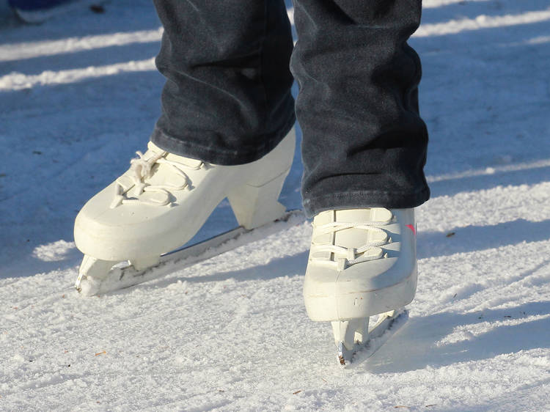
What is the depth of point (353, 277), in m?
4.481
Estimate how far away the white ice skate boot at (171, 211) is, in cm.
462.8
